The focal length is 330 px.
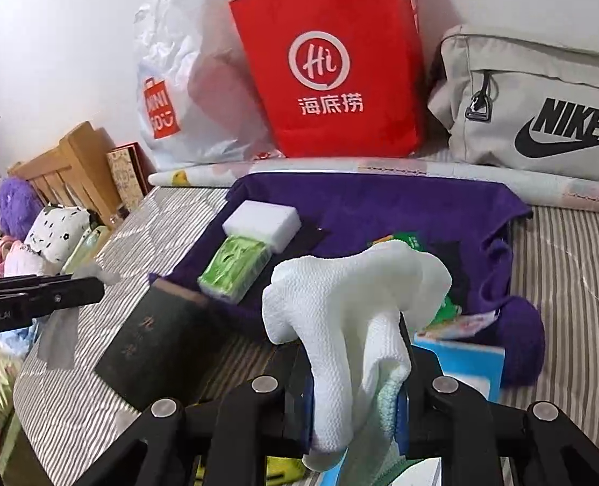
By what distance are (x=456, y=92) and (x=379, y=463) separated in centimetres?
40.2

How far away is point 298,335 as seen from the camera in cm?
9.5

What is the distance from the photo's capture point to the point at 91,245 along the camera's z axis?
3.419 ft

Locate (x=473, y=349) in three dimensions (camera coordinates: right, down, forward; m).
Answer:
(0.106, 0.068, 0.177)

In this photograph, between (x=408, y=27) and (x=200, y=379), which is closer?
(x=200, y=379)

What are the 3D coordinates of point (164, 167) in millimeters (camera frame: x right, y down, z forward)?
(-260, -139, 584)

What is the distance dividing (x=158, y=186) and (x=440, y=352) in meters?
0.582

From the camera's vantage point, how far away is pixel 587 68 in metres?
0.225

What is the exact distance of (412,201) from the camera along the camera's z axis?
0.352 m

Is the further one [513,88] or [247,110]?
[247,110]

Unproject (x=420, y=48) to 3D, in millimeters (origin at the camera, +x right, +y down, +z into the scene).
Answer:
(157, -272, 378)

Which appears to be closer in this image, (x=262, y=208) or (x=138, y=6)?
(x=262, y=208)

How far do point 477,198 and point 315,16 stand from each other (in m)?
0.292

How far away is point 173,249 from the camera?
0.456 metres

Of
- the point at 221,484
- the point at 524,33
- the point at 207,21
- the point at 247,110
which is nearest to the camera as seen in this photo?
the point at 221,484

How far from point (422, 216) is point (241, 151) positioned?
307mm

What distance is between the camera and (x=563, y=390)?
0.177 meters

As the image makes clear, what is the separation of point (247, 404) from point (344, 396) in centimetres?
2.4

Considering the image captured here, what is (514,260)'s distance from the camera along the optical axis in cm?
27.6

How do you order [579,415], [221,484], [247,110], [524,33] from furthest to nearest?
[247,110], [524,33], [579,415], [221,484]

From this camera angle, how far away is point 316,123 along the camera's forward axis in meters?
0.458

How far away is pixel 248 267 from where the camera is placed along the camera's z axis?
33.9 cm

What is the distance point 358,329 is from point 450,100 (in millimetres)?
377
